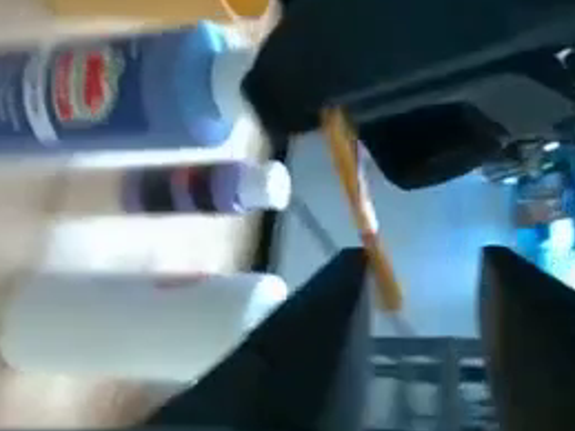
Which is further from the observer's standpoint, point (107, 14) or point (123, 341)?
point (107, 14)

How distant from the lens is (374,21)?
0.106 meters

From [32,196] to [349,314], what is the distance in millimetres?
336

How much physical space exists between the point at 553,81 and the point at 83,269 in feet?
1.102

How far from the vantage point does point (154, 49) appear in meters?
0.272

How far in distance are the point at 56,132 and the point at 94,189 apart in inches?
5.66

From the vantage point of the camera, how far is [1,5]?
369 millimetres

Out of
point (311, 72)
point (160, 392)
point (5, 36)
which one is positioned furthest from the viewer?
point (160, 392)

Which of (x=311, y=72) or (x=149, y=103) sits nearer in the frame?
(x=311, y=72)

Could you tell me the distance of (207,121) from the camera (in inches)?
10.87

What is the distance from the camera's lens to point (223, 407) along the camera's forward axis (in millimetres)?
64

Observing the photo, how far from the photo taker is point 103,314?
342 mm

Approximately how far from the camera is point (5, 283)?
0.372m

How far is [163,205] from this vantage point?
44.9cm

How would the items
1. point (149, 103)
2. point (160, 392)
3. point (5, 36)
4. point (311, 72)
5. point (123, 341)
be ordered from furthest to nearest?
point (160, 392), point (5, 36), point (123, 341), point (149, 103), point (311, 72)

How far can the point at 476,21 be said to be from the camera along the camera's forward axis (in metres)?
0.108

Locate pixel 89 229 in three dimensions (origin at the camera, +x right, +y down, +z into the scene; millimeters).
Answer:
(-111, 7, 431)

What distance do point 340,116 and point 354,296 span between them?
34 mm

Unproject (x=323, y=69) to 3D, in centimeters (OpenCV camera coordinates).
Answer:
(0.5, -2.1, 10.5)

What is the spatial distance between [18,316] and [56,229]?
61mm

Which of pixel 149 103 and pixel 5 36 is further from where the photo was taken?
pixel 5 36

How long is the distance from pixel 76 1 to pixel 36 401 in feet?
0.685

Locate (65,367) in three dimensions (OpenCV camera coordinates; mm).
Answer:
(-102, 70, 359)
